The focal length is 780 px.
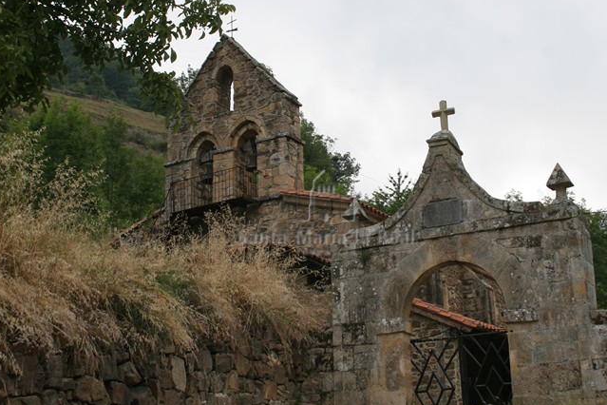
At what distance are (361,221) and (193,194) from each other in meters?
4.80

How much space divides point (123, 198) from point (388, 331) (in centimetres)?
2122

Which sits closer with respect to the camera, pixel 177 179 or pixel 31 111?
pixel 31 111

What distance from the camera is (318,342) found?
37.6 feet

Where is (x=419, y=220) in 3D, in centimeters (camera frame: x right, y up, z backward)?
(167, -25, -1118)

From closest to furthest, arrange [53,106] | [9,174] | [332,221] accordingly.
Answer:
[9,174], [332,221], [53,106]

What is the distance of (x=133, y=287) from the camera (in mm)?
7261

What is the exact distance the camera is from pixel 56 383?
20.1ft

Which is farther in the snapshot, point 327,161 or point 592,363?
point 327,161

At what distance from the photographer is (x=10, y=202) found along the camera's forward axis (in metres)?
6.84

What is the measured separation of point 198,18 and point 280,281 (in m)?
3.62

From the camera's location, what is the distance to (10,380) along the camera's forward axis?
224 inches

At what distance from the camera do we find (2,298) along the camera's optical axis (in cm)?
571

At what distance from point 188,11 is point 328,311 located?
5431 mm

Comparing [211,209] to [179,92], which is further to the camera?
[211,209]

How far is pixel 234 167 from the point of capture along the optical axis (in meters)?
18.7

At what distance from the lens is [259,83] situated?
19.0m

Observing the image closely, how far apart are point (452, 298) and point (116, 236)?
51.9 feet

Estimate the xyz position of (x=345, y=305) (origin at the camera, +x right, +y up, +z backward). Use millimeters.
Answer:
(615, -1515, -11406)

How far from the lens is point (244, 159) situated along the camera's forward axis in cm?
1917

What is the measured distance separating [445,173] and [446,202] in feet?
1.53

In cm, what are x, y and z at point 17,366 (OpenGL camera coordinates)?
(-203, -117, -558)

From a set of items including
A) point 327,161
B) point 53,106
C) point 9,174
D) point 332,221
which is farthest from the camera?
point 327,161
